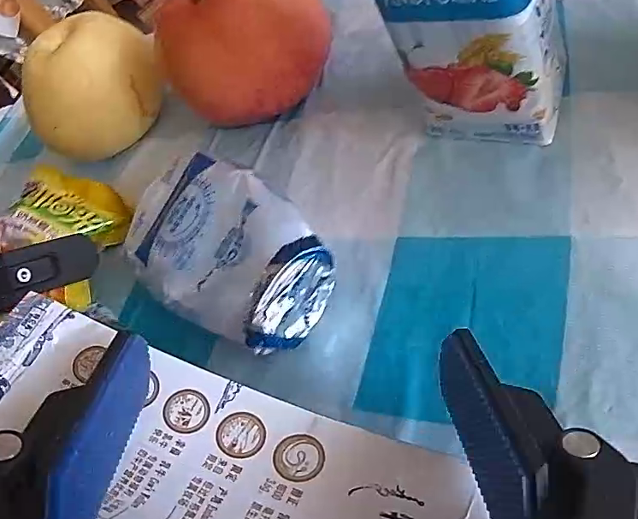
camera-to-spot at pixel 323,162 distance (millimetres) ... 199
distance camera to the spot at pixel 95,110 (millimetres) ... 235
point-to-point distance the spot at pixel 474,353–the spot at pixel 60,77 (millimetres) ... 227
